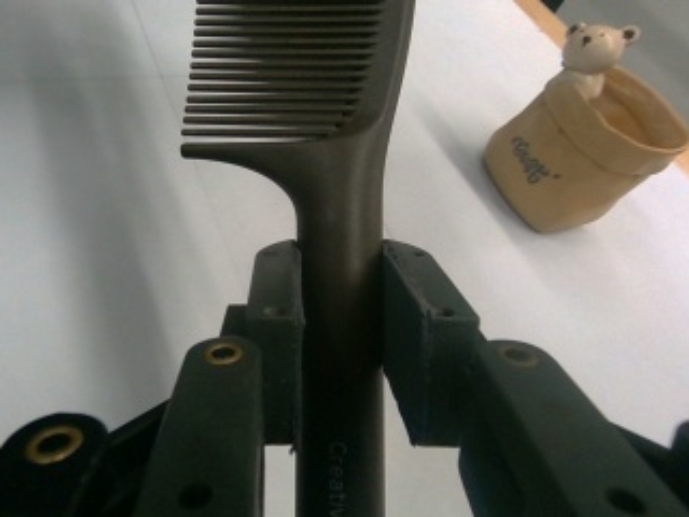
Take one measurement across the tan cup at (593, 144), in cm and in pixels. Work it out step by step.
Real span ≈ 7.6 cm
Endpoints: (547, 83), (629, 191)
Apparent span = √((629 - 547)² + (191 - 83)²) = 136 px
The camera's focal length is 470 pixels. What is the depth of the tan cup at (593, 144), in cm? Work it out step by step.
Distance from the camera = focal length × real span / apparent span = 470 × 7.6 / 136 = 26.3 cm
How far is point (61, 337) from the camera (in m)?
0.189
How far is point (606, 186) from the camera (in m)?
0.258
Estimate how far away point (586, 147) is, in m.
0.248
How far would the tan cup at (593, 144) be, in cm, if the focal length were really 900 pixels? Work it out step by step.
Distance from the camera = focal length × real span / apparent span = 900 × 7.6 / 136 = 50.3 cm
